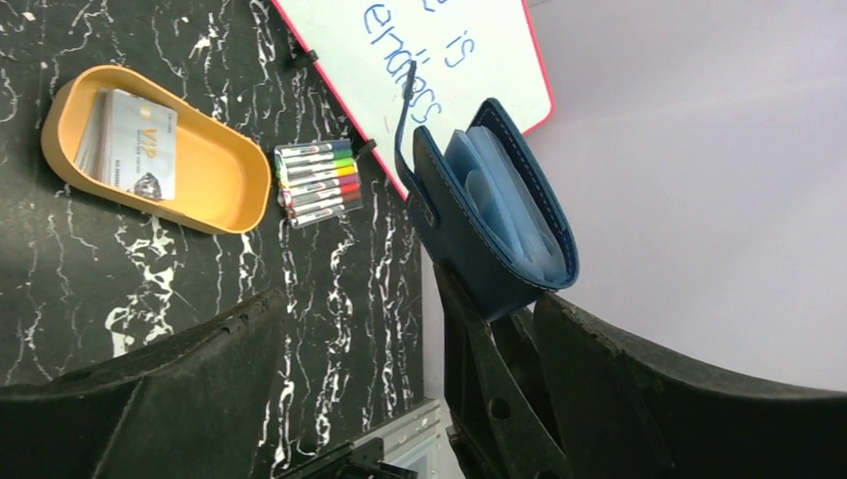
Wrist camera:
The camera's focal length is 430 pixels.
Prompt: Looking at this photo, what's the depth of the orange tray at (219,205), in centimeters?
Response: 45.4 cm

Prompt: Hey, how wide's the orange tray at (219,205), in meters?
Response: 0.108 m

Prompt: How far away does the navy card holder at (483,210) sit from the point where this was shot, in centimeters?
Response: 15.2 cm

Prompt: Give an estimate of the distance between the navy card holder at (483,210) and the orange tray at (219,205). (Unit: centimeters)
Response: 38.2 cm

